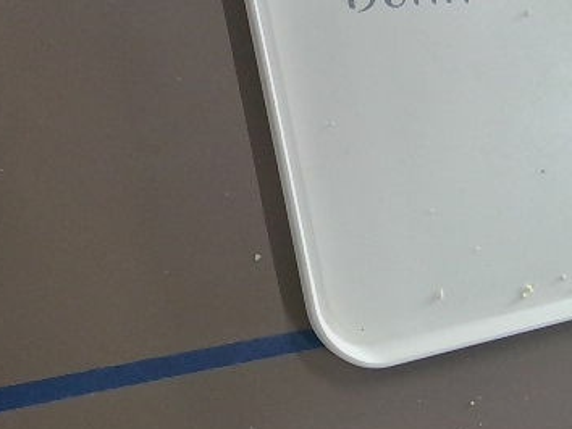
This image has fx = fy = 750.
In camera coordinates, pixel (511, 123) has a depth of 16.6 in.
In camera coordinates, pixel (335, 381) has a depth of 14.1 in.
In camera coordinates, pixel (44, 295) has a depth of 12.3 in.
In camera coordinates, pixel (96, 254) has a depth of 12.7 in.
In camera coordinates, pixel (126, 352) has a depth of 12.7 in.
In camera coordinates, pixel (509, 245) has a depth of 16.1 in.
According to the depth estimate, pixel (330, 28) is 15.2 in from the camera.
